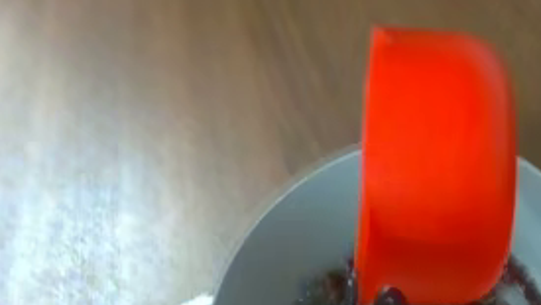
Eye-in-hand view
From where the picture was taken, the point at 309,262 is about 23.4 centimeters away.
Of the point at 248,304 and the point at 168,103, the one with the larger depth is the point at 168,103.
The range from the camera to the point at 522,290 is 21.2 centimeters.
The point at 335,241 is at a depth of 23.6 centimeters.
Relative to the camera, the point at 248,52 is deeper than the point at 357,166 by 21.4 centimeters.
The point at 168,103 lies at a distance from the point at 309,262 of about 23.3 centimeters.
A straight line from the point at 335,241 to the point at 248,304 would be 3.9 centimeters long.
